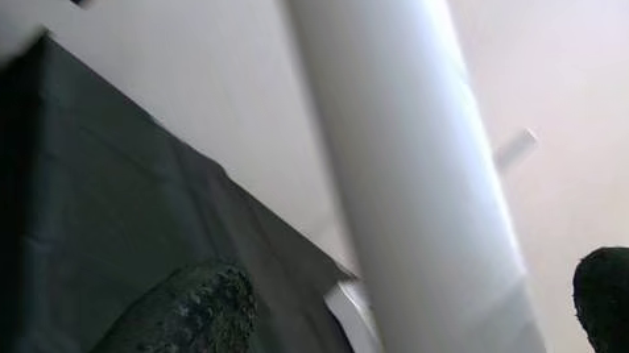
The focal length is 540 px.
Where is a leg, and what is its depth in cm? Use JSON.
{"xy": [416, 245], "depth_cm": 9.1}
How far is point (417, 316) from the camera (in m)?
0.09
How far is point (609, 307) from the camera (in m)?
0.09
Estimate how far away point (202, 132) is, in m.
0.84
